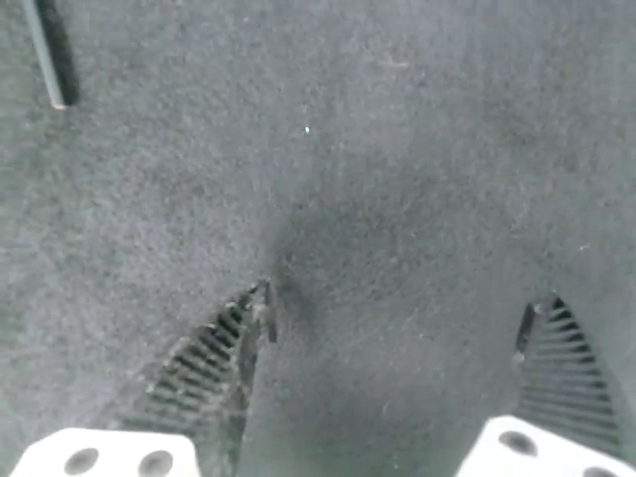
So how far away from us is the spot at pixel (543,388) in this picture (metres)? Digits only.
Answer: 0.084
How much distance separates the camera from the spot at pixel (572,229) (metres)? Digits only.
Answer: 0.146
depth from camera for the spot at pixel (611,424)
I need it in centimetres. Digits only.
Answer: 7.5
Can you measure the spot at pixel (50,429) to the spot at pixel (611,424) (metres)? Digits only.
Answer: 0.141
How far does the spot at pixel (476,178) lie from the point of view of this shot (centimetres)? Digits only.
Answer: 13.6
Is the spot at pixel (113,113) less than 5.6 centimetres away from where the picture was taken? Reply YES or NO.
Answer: NO
